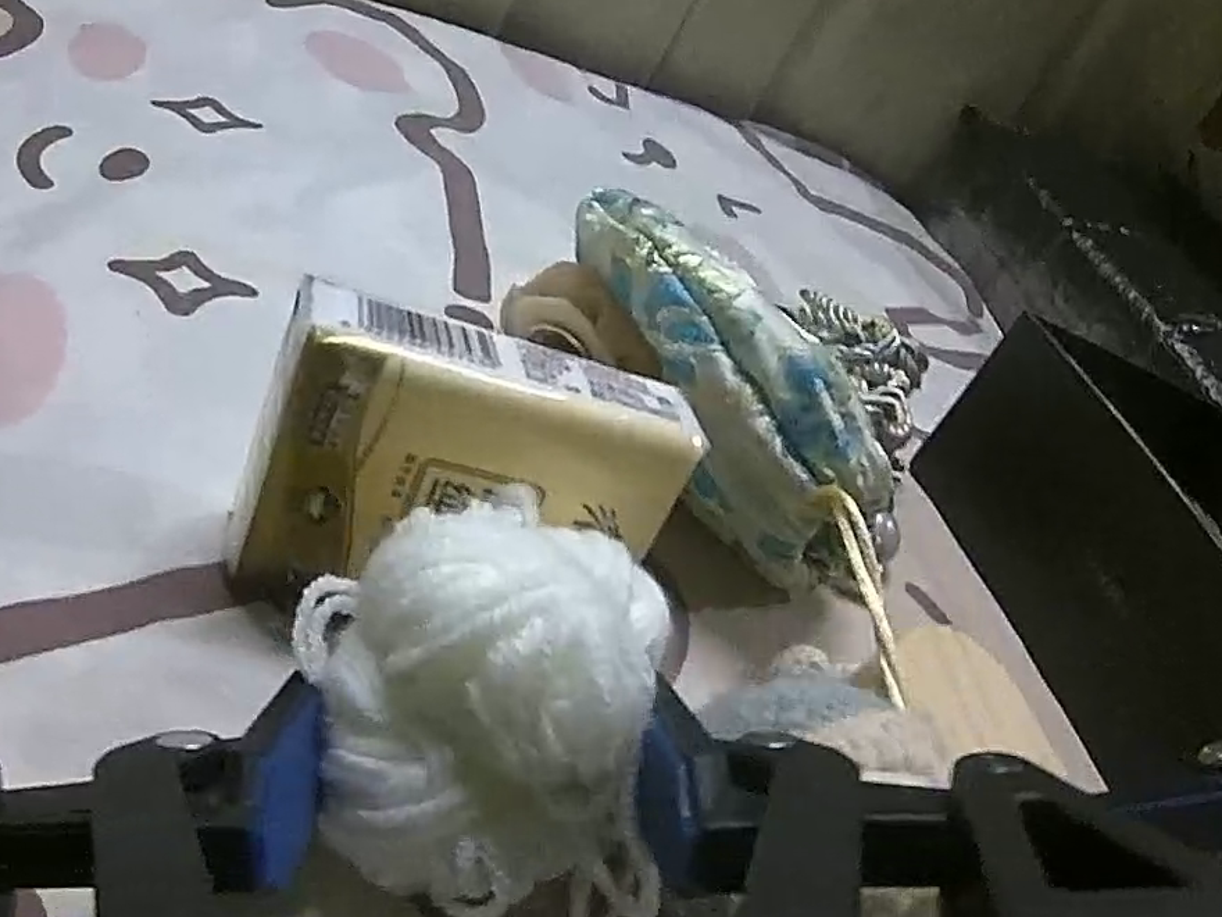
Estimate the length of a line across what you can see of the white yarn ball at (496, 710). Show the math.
True size ≈ 4.2 cm
Endpoints: (325, 706), (648, 714)
Apparent size = √((648 - 325)² + (714 - 706)²) = 323 px
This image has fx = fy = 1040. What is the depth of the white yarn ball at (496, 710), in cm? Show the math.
Depth = focal length × true size / apparent size = 1040 × 4.2 / 323 = 13.5 cm
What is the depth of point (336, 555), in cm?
17.9
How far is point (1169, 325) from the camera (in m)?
0.431
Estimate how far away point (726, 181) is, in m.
0.468
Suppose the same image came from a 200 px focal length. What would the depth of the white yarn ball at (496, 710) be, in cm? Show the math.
Depth = focal length × true size / apparent size = 200 × 4.2 / 323 = 2.6 cm
